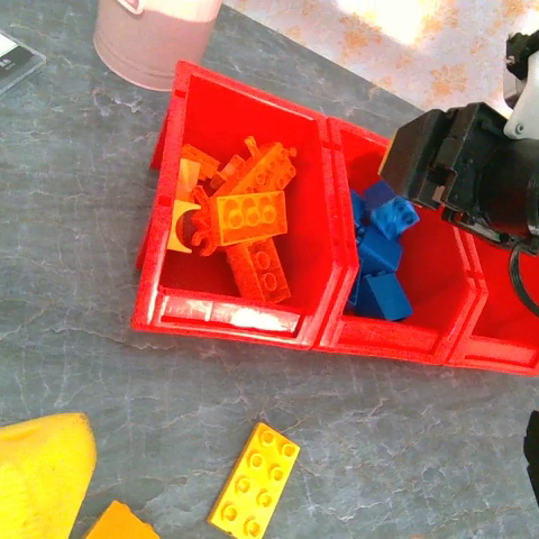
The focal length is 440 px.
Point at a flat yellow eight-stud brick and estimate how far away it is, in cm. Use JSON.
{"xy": [253, 475], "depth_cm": 26.7}
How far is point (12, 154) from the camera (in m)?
0.299
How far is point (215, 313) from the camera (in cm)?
27.2
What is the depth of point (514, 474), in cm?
37.6
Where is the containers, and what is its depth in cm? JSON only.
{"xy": [228, 319], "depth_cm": 27.7}
